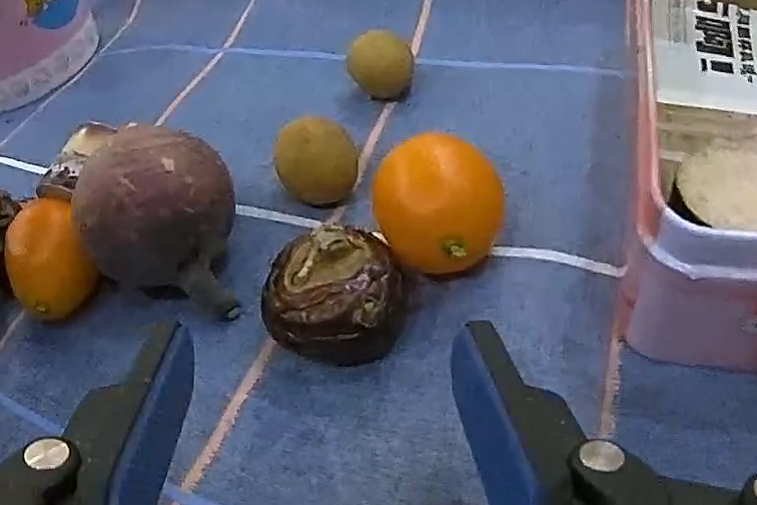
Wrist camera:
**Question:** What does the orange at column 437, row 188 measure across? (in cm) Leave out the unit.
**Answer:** 3.5

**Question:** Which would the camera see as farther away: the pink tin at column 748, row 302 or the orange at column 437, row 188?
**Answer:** orange

